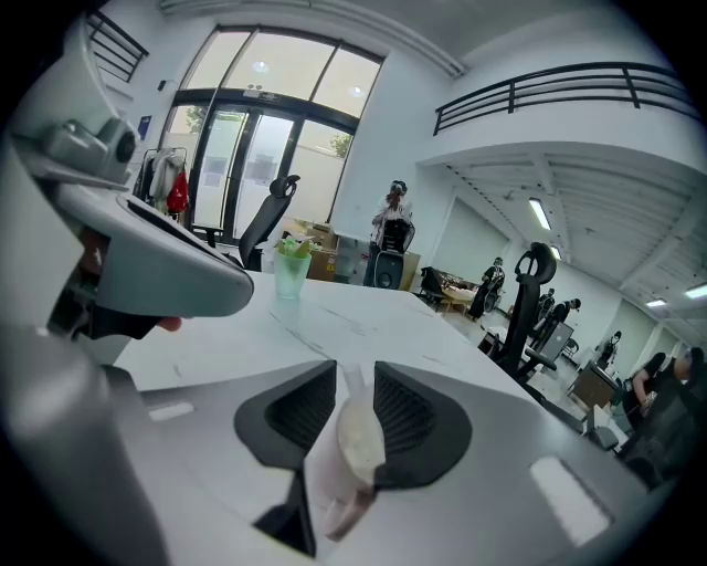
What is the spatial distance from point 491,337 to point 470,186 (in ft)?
10.902

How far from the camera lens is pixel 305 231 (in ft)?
7.604

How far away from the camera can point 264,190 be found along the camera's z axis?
237.5cm

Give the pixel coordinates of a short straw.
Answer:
(351, 379)

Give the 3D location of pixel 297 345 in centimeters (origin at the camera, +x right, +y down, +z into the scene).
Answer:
(-9.7, 10.8, 26.0)

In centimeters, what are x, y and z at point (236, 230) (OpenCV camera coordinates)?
(-206.0, -87.0, 247.1)

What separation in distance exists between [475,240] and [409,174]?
253.3 centimetres

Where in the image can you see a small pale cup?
[356, 443]

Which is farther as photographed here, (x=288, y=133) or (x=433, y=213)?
(x=433, y=213)

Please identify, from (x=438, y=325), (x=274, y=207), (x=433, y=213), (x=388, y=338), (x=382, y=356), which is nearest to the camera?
(x=382, y=356)

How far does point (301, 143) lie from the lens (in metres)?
2.229

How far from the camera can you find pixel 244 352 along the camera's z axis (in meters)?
0.209

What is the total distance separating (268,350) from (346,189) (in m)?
2.736

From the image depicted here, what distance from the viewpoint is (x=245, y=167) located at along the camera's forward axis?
2126 mm

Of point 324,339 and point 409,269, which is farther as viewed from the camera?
point 409,269

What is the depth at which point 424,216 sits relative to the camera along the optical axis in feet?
9.903

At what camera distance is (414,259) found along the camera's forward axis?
324.0 cm

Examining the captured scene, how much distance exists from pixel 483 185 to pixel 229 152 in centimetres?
470.2

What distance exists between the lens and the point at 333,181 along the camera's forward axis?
262.4cm
